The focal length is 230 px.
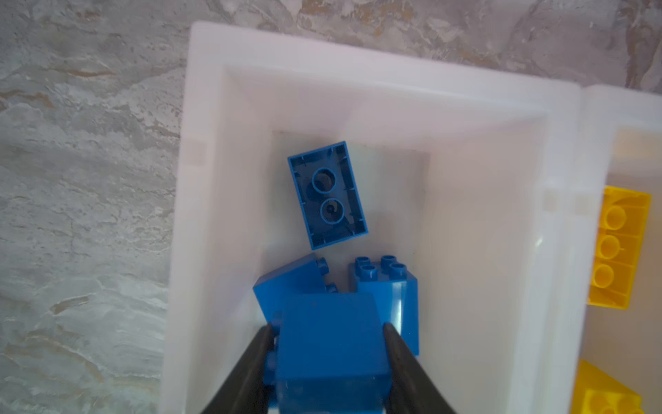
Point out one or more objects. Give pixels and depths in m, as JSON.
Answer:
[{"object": "blue brick", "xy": [329, 345], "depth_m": 0.081}]

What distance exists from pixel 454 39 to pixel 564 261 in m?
0.136

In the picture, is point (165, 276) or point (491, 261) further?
point (165, 276)

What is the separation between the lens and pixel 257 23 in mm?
140

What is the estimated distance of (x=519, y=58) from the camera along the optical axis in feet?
0.495

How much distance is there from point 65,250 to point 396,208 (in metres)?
0.207

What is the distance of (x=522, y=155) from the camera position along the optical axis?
0.261 ft

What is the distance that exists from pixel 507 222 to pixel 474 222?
1.7 cm

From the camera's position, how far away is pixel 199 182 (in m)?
0.068

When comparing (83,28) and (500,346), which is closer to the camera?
(500,346)

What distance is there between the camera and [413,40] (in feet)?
0.479

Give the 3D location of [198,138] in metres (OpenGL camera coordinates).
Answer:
(-0.039, 0.019, -0.068)

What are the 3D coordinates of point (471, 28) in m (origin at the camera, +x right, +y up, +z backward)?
(0.089, 0.106, -0.148)

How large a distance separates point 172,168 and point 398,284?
14.7 cm

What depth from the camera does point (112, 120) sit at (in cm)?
13.9

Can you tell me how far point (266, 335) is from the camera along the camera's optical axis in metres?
0.085

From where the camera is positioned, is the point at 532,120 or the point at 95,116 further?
the point at 95,116

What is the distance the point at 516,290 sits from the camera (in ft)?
0.256
